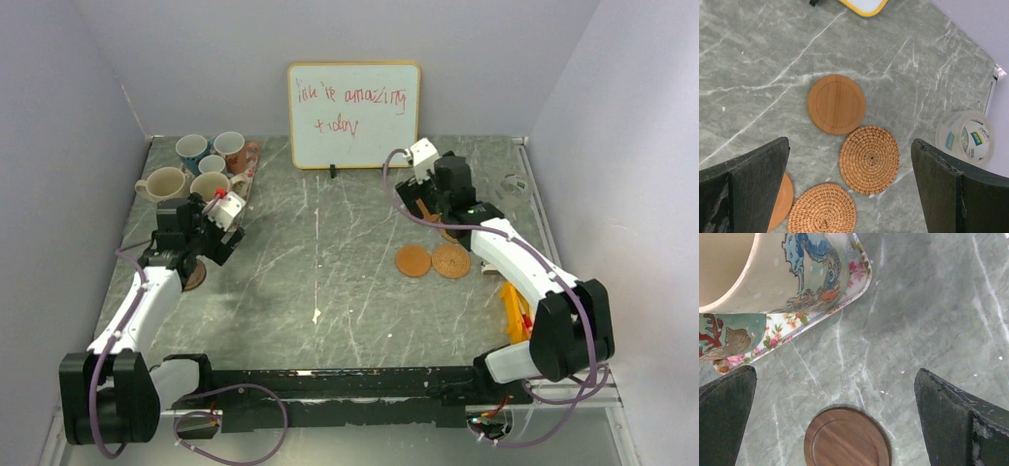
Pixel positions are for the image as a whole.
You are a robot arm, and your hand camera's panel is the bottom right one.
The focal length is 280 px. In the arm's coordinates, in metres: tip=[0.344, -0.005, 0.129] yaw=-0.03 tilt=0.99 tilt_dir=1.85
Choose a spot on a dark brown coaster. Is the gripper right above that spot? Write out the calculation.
Dark brown coaster: pixel (847, 450)
Spot straight below the gripper: (891, 362)
Offset right in the picture ≈ -0.041 m
Offset up in the picture ≈ -0.084 m
Picture right, in the arm's axes = (cos(yaw), sin(yaw)) = (cos(-0.03), sin(-0.03)) = (1.000, -0.030)
Picture up, in the arm's axes = (-sin(yaw), cos(yaw)) = (0.030, 1.000)
Move = offset right · picture right + offset up · picture up = -0.041 · (1.000, -0.030) + (-0.084) · (0.030, 1.000) = (-0.044, -0.083) m
Goal = tip + move = (0.344, -0.005) + (-0.044, -0.083) = (0.300, -0.088) m
Length of the move = √((-0.044)² + (-0.083)²) = 0.094 m
Lined up (within 0.02 m)? 0.094 ≥ 0.02, so no
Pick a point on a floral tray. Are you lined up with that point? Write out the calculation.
Floral tray: pixel (856, 278)
Spot straight below the gripper: (891, 362)
Offset right in the picture ≈ -0.032 m
Offset up in the picture ≈ 0.078 m
Picture right, in the arm's axes = (cos(yaw), sin(yaw)) = (cos(-0.03), sin(-0.03)) = (1.000, -0.030)
Picture up, in the arm's axes = (-sin(yaw), cos(yaw)) = (0.030, 1.000)
Move = offset right · picture right + offset up · picture up = -0.032 · (1.000, -0.030) + 0.078 · (0.030, 1.000) = (-0.030, 0.079) m
Goal = tip + move = (0.344, -0.005) + (-0.030, 0.079) = (0.314, 0.074) m
Length of the move = √((-0.030)² + 0.079²) = 0.085 m
Lined up (within 0.02 m)? 0.085 ≥ 0.02, so no
